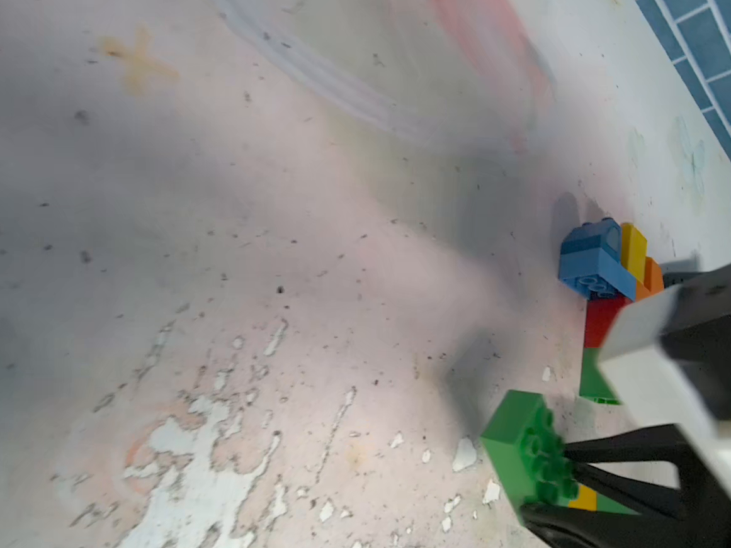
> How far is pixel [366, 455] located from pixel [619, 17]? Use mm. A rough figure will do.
480 mm.
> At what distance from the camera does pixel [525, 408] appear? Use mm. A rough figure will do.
196 mm.
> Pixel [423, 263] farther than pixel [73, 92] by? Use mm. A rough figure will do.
81 mm.
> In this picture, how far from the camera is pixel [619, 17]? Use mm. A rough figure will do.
437 mm.
